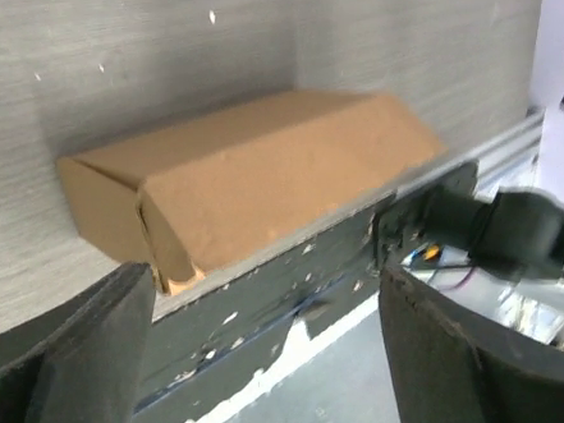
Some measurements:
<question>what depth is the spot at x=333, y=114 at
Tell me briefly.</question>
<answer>The spot at x=333, y=114 sits about 0.280 metres away.</answer>
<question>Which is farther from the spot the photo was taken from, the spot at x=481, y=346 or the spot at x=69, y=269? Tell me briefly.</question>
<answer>the spot at x=69, y=269</answer>
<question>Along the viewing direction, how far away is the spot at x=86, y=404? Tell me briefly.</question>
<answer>It's 0.089 metres away.</answer>
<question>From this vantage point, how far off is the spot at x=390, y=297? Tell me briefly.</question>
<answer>Around 0.126 metres.</answer>
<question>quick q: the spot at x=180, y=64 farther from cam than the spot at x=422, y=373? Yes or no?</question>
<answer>yes</answer>
